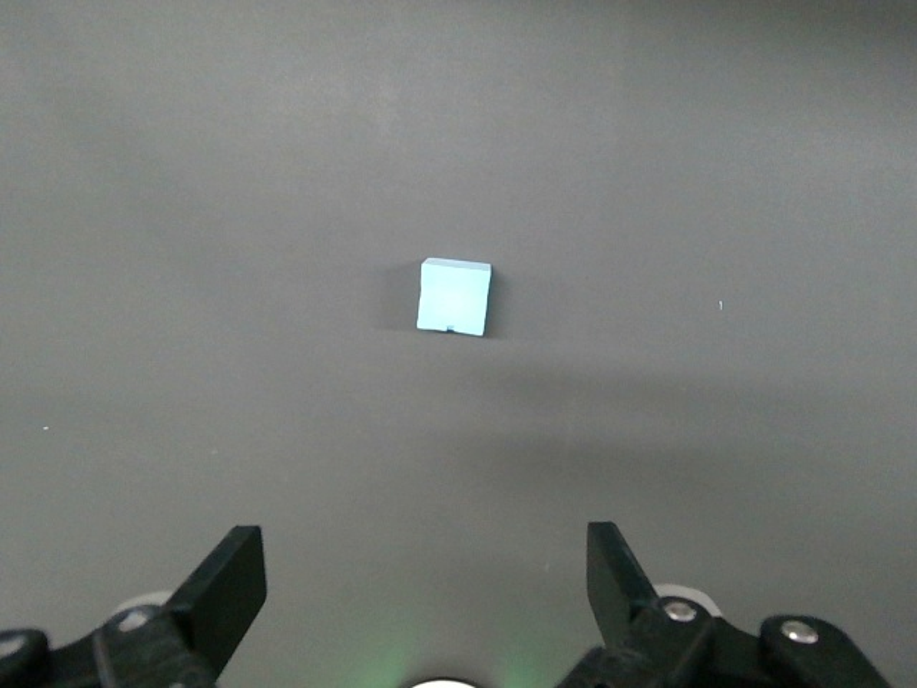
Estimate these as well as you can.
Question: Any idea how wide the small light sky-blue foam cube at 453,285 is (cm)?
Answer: Roughly 6.0cm.

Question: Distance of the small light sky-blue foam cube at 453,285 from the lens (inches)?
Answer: Roughly 20.4in.

